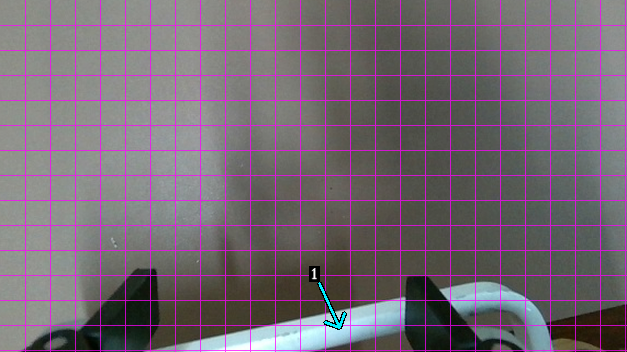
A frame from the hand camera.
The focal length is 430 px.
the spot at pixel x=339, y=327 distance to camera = 6 inches
